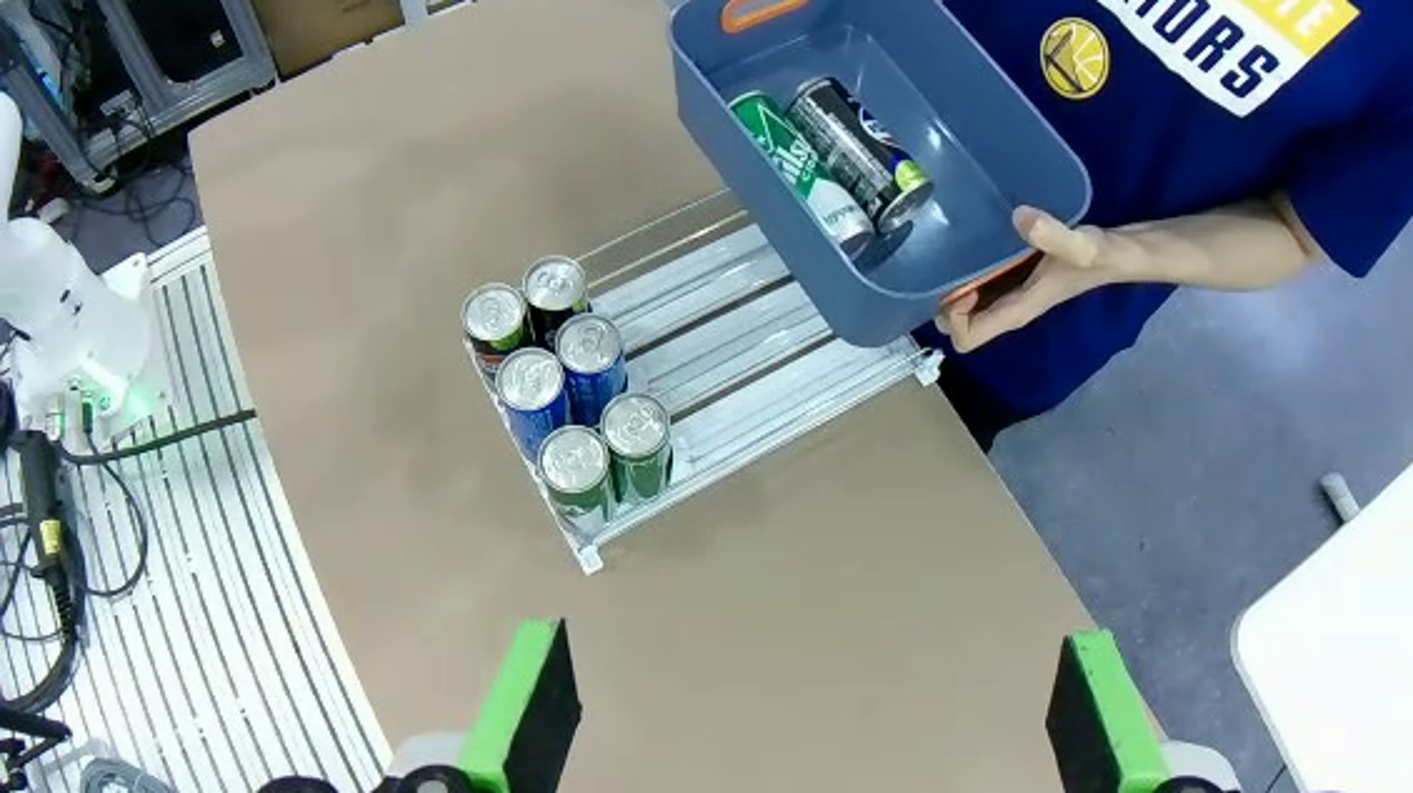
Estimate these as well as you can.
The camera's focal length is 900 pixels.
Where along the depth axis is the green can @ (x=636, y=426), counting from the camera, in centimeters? It's 65.7 cm away.
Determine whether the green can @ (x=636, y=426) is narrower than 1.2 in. no
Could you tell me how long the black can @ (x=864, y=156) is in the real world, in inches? around 4.6 in
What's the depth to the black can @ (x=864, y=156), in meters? Roughly 0.595 m from the viewpoint.
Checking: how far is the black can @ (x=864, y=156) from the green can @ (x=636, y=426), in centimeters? It's about 25.4 cm.
